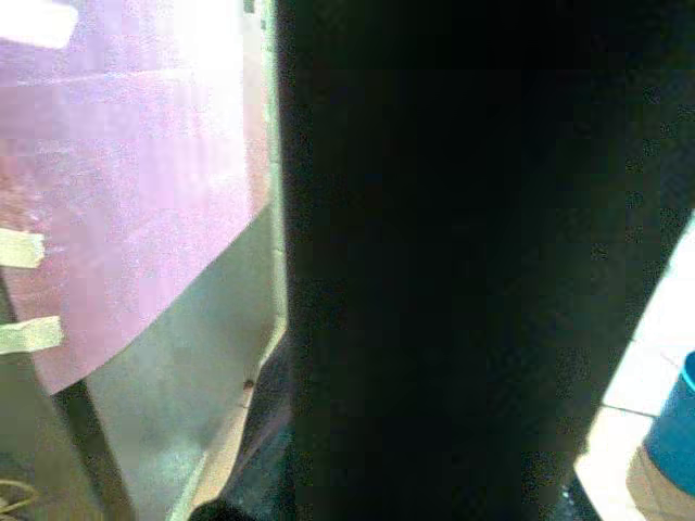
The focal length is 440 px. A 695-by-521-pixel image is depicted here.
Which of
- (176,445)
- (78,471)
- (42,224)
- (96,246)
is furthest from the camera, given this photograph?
(176,445)

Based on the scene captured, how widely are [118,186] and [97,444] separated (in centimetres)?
30.8

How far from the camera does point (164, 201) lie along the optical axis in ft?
1.723

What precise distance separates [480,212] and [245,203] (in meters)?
0.777

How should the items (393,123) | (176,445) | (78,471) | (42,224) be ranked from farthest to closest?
(176,445), (78,471), (42,224), (393,123)

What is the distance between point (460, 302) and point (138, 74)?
1.557 ft

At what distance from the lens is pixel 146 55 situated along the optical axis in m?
0.439

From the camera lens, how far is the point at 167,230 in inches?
21.55

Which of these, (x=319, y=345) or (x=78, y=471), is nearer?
(x=319, y=345)

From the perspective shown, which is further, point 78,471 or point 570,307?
point 78,471

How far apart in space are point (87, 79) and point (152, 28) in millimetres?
108

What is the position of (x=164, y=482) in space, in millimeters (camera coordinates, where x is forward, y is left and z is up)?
(709, 295, -370)

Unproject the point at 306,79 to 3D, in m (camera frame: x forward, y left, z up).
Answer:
(0.051, 0.005, 0.020)

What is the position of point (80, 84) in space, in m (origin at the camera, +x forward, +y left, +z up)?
(0.367, 0.222, 0.140)

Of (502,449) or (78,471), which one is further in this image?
(78,471)

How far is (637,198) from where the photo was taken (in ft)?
0.161

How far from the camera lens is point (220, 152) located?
2.132 ft

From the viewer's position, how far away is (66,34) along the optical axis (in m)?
0.345

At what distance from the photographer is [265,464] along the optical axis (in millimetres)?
67

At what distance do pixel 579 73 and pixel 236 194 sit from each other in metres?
0.731

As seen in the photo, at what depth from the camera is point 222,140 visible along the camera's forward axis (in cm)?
64.7

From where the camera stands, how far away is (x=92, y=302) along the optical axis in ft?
1.433

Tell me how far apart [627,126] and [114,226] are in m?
0.478
